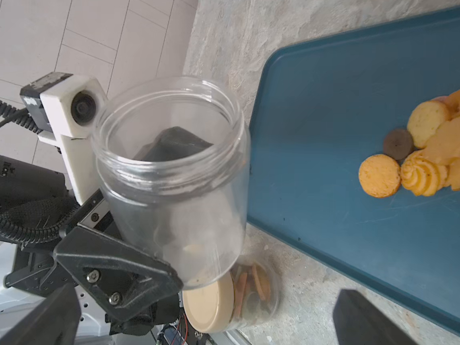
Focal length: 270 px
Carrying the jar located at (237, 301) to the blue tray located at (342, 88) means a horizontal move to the right in the frame.
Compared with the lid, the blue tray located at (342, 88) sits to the right in the photo.
